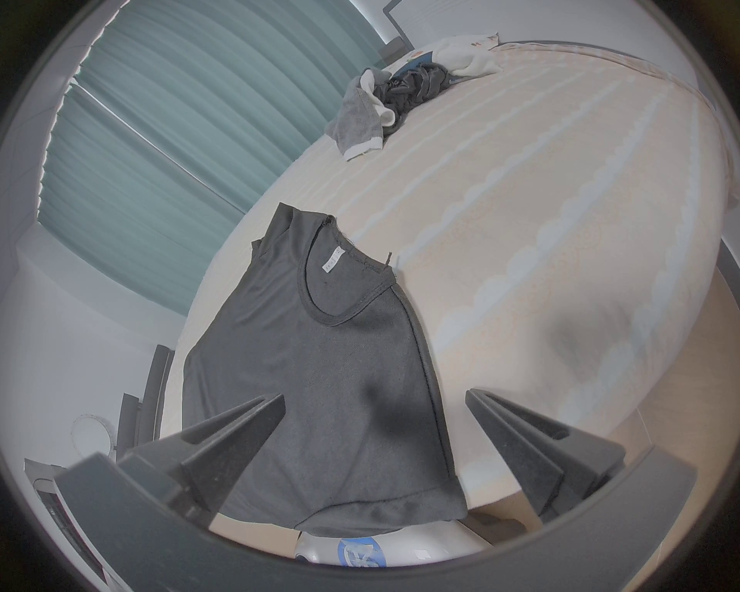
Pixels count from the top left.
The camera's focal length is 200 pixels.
The spot at (x=374, y=225) has a depth from the camera of 21 centimeters.
Looking through the camera, the spot at (x=292, y=151) is about 123 centimeters away.
From the viewpoint of this photo, the spot at (x=236, y=231) is 99 centimeters away.
